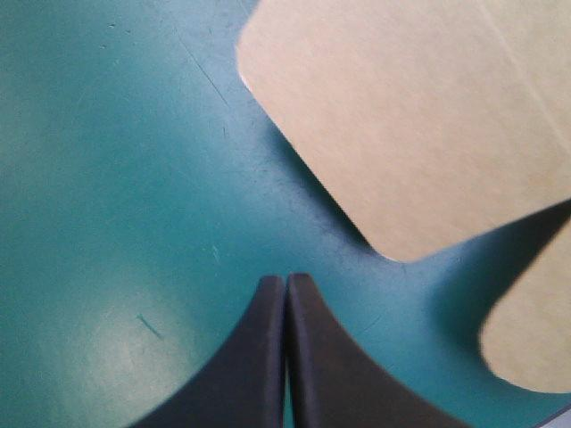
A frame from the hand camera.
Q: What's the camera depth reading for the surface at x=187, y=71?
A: approximately 25.8 centimetres
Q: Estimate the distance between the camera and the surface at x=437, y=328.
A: approximately 24.3 centimetres
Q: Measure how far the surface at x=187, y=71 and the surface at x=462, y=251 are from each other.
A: approximately 18.7 centimetres
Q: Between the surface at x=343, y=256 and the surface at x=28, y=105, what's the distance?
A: approximately 20.1 centimetres
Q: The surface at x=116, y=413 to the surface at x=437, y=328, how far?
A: approximately 18.2 centimetres
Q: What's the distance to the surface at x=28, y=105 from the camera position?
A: approximately 25.9 centimetres
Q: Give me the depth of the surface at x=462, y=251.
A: approximately 24.7 centimetres
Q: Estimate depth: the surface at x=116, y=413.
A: approximately 24.4 centimetres
